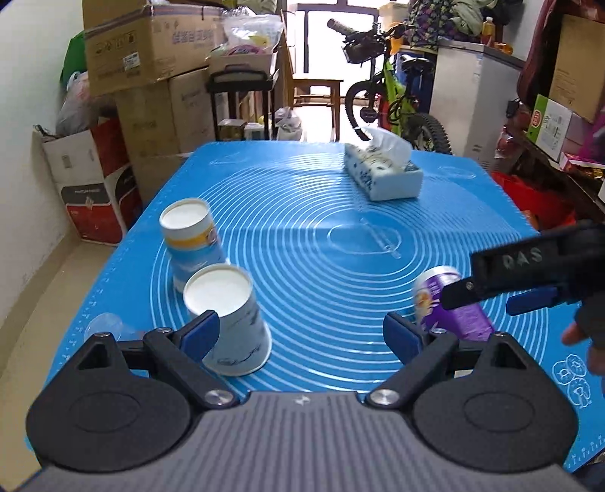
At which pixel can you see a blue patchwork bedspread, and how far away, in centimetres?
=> I can't answer that: there isn't a blue patchwork bedspread in the photo.
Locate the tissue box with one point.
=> (382, 172)
